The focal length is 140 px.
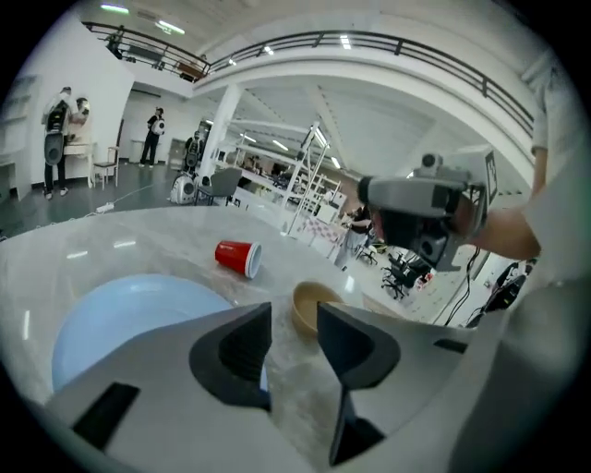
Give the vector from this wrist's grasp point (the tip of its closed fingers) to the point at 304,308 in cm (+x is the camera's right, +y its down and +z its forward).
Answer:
(1.2, 8.9, 14.1)

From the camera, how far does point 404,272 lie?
2659 millimetres

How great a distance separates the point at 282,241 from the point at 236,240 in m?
0.167

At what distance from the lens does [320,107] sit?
6.829 ft

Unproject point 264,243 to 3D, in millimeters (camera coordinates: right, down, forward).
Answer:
(-95, 27, 439)

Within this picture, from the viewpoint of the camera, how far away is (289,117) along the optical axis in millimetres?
3264

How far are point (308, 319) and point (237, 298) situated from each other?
136 millimetres

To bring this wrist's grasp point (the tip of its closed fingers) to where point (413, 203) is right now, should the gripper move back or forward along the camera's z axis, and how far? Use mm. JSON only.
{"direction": "back", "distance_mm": 25}

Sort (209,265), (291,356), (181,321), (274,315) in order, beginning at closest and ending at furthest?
(181,321) < (291,356) < (274,315) < (209,265)

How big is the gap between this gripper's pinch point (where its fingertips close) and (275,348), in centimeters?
13.9

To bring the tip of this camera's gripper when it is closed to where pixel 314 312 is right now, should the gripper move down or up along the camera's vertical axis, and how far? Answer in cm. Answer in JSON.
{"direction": "down", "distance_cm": 10.0}

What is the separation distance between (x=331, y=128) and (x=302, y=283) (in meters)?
3.644

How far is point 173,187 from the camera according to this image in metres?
1.751

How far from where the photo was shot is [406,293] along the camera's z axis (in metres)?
2.496

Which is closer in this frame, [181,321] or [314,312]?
[181,321]

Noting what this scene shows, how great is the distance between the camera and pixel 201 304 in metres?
0.170

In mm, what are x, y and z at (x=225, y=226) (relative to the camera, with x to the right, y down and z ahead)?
(-223, -27, 427)

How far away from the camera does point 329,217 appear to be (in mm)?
2234

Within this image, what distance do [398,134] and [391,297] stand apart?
10.478 ft

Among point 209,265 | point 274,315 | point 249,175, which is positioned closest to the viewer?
point 274,315

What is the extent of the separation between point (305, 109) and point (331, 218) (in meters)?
2.690

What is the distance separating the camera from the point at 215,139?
7.319ft

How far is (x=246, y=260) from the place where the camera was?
25.1 centimetres

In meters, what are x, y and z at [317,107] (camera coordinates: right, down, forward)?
(0.438, -2.431, 2.081)

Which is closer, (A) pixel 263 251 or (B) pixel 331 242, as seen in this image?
(A) pixel 263 251

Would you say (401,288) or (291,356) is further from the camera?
(401,288)

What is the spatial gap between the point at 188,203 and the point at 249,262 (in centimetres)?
244.7
